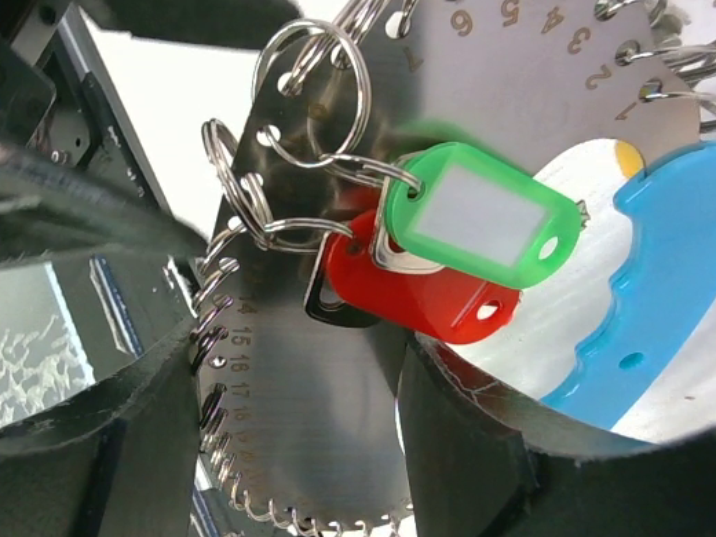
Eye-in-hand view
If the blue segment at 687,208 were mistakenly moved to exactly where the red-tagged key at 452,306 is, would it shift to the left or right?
left

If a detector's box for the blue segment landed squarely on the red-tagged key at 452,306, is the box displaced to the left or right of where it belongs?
left

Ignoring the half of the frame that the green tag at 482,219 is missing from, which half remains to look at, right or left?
right

